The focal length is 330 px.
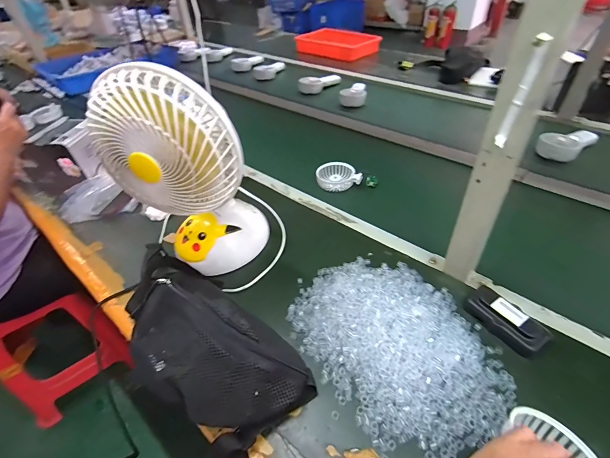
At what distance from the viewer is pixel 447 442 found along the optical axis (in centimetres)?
37.4

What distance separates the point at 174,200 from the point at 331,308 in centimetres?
27.8

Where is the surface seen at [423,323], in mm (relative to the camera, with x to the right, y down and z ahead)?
(167, 132, 467)

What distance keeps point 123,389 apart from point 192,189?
1032 mm

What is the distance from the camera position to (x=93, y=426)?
103.7 cm

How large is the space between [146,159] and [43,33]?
2.184m

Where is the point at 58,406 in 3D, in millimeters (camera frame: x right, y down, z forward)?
(-794, 573, 1072)

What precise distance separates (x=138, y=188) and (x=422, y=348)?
44.3cm

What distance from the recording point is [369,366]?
0.434 metres

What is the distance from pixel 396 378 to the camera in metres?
0.415

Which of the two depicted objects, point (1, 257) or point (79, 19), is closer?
point (1, 257)

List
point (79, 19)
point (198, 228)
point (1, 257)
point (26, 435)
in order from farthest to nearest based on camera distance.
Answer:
point (79, 19) → point (26, 435) → point (1, 257) → point (198, 228)

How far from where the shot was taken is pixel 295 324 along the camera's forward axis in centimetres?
50.0

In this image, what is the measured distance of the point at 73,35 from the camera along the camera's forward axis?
1.954 metres

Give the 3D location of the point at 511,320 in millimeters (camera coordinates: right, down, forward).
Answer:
(280, 124, 452)

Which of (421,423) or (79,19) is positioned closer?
(421,423)

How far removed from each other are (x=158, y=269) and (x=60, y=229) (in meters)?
0.341

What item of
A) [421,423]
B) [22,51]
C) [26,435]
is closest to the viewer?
[421,423]

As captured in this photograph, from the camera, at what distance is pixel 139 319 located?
1.613 feet

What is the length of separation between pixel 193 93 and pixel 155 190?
0.480ft

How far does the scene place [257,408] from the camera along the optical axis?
392mm

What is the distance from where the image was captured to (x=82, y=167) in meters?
0.727

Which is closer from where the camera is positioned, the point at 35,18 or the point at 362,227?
the point at 362,227
